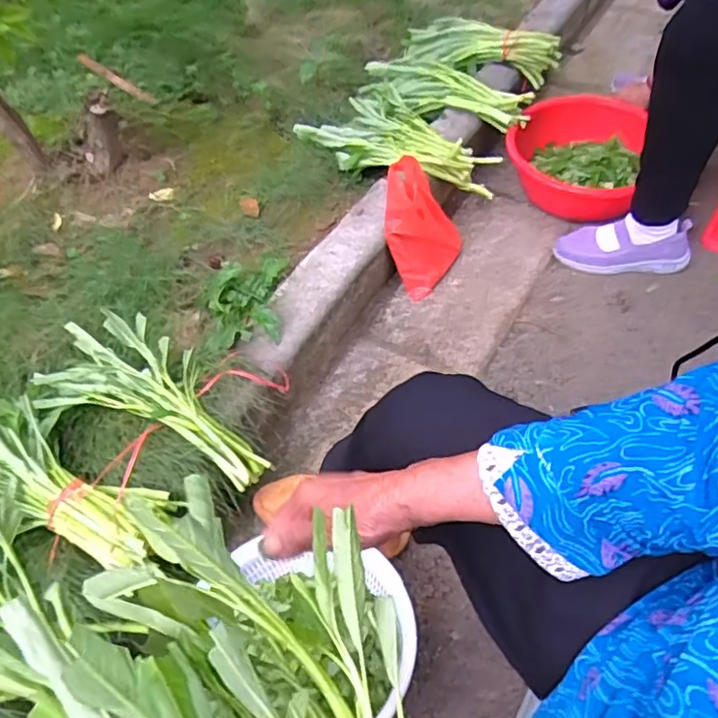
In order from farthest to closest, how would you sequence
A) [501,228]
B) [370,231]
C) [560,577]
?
[501,228] → [370,231] → [560,577]

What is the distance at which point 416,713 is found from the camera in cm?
72.9

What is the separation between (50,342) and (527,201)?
100.8 centimetres

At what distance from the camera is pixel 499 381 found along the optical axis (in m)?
1.063

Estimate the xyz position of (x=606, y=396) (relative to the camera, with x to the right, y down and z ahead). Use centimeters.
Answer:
(43.5, 6.7, 102.5)

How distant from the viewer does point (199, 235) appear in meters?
1.289

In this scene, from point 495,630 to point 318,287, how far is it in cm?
72.9

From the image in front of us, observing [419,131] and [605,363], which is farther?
[419,131]

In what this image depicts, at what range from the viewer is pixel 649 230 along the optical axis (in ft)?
3.751

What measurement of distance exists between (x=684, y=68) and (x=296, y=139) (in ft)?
2.745

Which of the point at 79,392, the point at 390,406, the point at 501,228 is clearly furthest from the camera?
the point at 501,228

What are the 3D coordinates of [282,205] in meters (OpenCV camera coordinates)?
(-0.162, -0.327, 1.333)

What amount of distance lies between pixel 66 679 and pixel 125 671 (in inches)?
0.80

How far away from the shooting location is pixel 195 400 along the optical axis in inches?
34.41

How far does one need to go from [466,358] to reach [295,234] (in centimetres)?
45.9

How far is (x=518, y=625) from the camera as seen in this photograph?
437 mm

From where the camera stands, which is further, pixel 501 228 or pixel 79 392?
pixel 501 228

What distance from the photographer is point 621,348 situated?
1079mm

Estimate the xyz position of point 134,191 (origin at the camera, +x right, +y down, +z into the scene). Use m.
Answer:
(-0.498, -0.370, 1.403)

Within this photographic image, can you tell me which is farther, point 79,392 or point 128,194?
point 128,194

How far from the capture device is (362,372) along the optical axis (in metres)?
1.096

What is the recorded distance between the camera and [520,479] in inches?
14.36

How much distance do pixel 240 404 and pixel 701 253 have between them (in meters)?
1.005
